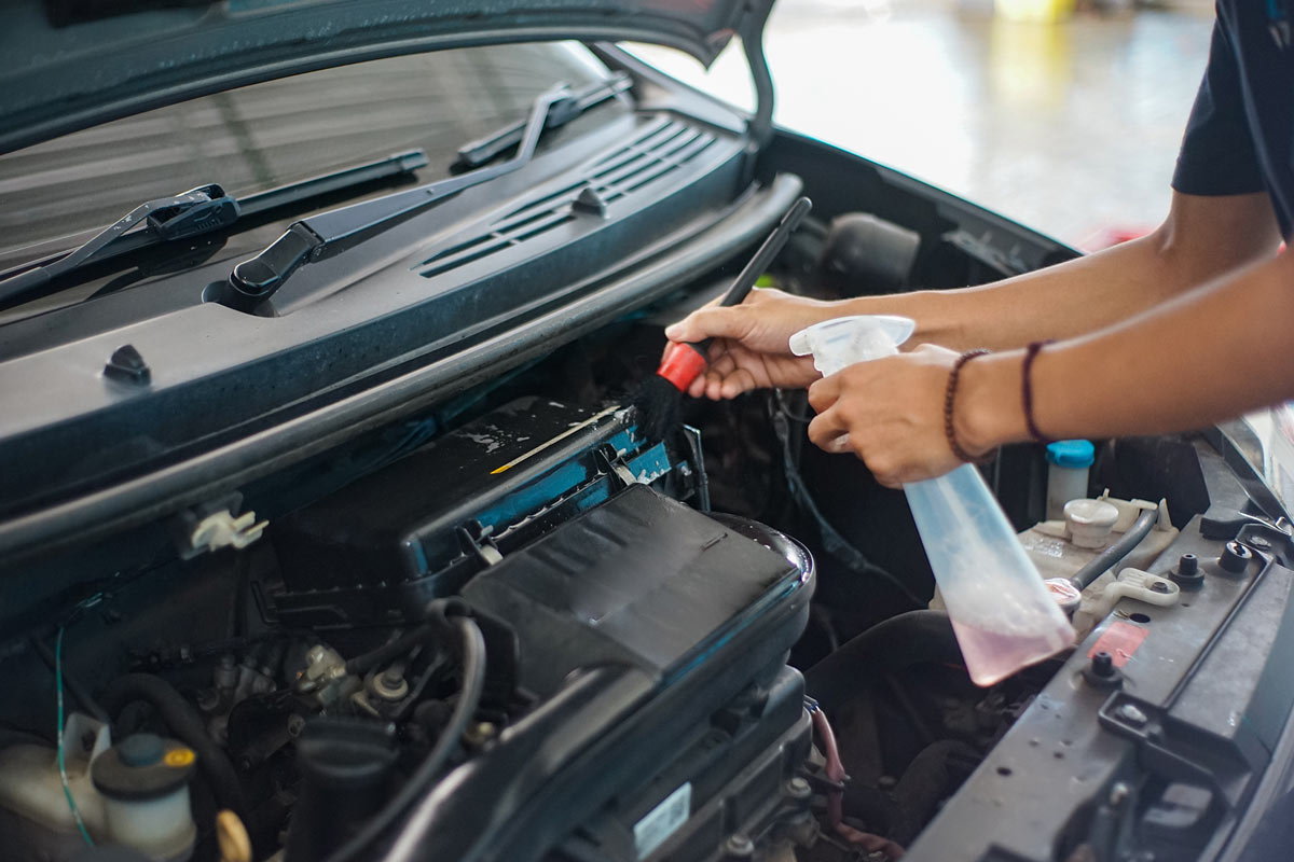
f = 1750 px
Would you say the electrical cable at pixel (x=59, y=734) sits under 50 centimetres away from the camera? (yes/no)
no

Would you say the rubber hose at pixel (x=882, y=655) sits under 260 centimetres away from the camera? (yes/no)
yes

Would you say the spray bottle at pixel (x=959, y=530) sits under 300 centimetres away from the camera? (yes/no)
yes

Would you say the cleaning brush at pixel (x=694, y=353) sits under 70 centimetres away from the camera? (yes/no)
no

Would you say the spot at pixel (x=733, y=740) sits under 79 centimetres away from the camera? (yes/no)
no

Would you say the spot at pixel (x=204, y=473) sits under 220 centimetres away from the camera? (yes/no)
yes

